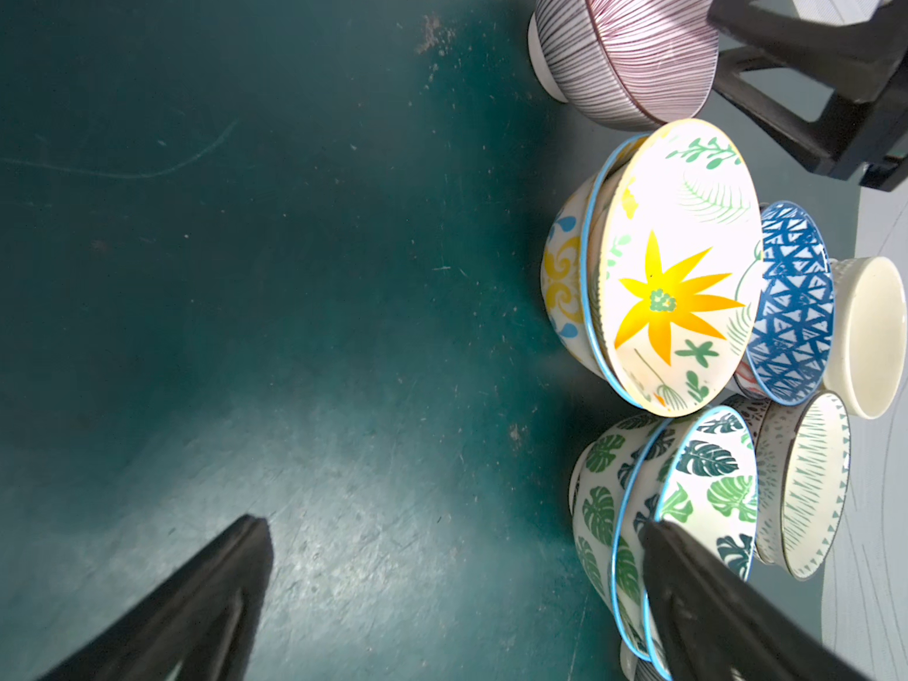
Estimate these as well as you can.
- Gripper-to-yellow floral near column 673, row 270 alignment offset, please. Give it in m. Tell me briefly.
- 0.118 m right and 0.014 m up in the gripper frame.
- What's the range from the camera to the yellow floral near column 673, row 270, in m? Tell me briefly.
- Roughly 0.217 m from the viewpoint.
